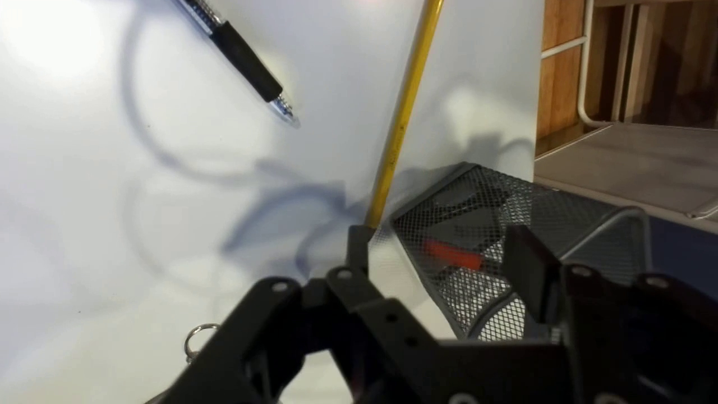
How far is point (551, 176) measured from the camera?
1.013 metres

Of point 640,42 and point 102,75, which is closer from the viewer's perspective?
point 102,75

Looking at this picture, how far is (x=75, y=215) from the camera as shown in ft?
0.661

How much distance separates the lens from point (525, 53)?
252 mm

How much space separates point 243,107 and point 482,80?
142 mm

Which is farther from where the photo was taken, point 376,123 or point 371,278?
point 371,278

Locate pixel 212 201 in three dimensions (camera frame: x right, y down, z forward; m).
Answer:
(-0.081, -0.002, 0.223)

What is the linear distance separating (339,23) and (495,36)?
95 millimetres

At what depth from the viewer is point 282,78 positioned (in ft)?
0.692

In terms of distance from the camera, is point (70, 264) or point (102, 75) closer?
point (102, 75)

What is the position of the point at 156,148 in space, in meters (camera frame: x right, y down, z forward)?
(-0.101, -0.028, 0.203)

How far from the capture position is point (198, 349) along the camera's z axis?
25.6 cm

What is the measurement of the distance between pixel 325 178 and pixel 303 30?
0.264 feet

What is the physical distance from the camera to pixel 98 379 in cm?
24.0

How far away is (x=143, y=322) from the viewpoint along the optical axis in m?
0.236

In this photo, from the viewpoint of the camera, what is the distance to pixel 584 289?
0.113 metres

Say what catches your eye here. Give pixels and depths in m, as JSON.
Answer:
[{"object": "yellow pencil", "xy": [401, 124], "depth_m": 0.239}]

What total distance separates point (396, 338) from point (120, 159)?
0.173 metres
